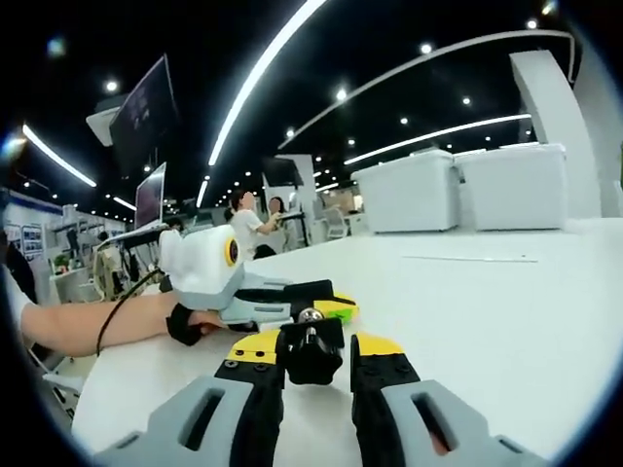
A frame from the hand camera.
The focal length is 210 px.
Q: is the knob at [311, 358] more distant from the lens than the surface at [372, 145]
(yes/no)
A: no
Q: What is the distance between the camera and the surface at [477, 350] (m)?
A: Roughly 0.11 m from the viewpoint.
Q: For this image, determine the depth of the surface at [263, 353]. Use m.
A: Around 0.08 m.
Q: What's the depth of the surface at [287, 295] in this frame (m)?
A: 0.20 m from the camera.
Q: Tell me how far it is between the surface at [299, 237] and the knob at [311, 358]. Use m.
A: It's about 2.56 m.
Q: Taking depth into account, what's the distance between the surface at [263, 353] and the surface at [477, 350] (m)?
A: They're about 0.16 m apart.
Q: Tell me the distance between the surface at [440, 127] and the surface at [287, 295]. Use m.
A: 5.44 m
